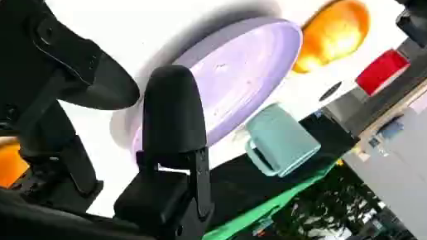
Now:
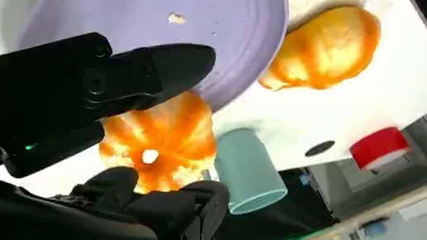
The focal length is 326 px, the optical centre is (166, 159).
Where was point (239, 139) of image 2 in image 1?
[269, 116]
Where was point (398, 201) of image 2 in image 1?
[407, 98]
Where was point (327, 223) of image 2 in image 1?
[350, 146]
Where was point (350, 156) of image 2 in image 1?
[356, 86]
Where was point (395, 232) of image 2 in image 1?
[412, 126]
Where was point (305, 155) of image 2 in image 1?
[319, 100]
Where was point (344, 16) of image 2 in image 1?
[339, 14]
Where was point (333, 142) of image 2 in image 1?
[340, 82]
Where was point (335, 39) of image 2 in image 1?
[337, 33]
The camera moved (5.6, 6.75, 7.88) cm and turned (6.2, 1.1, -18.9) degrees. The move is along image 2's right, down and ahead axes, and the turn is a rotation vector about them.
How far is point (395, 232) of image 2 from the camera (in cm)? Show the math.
Same point in image 1: (412, 126)
Lens distortion: too large to triangulate
Depth ≈ 192.6 cm
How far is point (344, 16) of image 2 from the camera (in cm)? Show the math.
Same point in image 1: (339, 14)
Lens distortion: small
Without the rotation = (339, 14) rotated by (-6.2, -1.1, 18.9) degrees = (356, 114)
Shift in y = 114 - 16 = 98 px
Pixels from centre = 114 - 159 = -45 px
Depth = (focal length · move down - pixels from centre · move ahead) / shift = (326 · 6.75 - (-45) · 7.88) / 98 = (2200.5 - (-354.6)) / 98 = 2555.1 / 98 = 26.1 cm
